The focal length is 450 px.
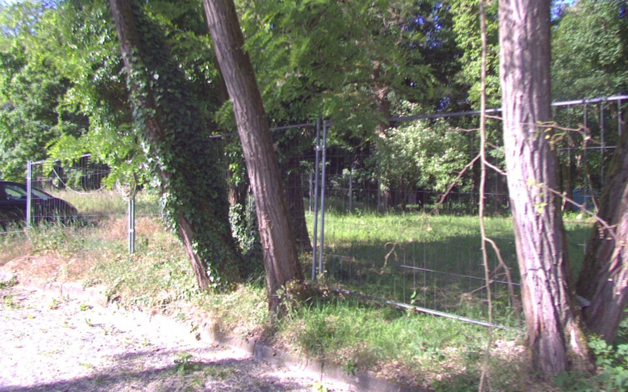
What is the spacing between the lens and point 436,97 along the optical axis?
379 inches

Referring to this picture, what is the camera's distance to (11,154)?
31.6 meters

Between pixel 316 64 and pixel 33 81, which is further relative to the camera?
pixel 33 81

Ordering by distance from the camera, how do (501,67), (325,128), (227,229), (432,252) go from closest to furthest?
1. (501,67)
2. (325,128)
3. (227,229)
4. (432,252)

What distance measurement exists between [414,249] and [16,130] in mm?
34449

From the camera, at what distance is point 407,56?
3.72 m

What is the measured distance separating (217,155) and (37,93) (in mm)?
32457

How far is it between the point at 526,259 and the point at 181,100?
5.70 m

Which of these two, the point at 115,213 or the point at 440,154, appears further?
the point at 440,154

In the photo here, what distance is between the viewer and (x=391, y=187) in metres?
26.3

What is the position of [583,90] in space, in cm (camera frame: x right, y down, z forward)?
(972, -372, 1666)

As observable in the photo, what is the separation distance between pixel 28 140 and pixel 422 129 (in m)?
26.6

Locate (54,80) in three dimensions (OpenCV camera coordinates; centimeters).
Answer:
(-1874, -811, 3146)

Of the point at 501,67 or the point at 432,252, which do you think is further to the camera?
the point at 432,252

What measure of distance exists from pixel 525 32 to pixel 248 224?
485cm

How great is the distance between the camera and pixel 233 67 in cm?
366

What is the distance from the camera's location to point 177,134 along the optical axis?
5087mm

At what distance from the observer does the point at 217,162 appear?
545cm

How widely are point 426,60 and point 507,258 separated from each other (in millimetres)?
5104

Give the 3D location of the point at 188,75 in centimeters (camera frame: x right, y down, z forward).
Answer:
(-151, -141, 531)

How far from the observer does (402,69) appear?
3993 mm

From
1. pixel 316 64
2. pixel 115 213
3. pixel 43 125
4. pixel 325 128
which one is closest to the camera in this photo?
pixel 316 64

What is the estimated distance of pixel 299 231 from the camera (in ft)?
24.4
